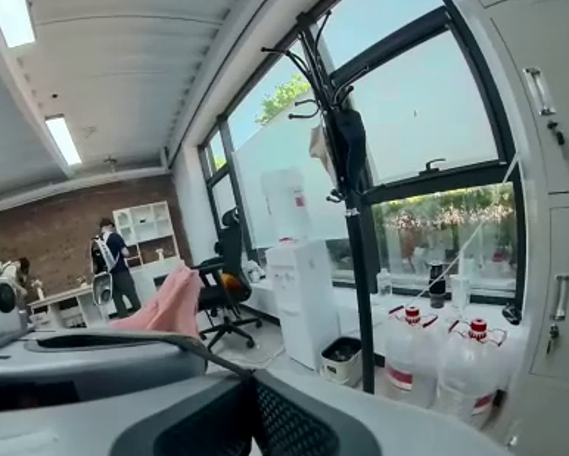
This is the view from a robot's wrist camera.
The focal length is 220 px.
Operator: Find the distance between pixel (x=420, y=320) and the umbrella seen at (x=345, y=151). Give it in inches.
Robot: 29.6
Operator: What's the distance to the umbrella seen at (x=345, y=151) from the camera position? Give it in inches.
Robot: 28.3
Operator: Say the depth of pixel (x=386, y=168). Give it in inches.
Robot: 52.9
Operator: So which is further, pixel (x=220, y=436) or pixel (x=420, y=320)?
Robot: pixel (x=420, y=320)
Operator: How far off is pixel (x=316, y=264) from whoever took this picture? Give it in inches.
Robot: 51.5
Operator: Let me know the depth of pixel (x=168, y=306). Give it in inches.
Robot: 36.0
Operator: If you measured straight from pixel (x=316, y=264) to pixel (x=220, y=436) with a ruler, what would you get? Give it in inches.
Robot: 49.9
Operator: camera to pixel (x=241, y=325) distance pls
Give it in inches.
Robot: 76.1
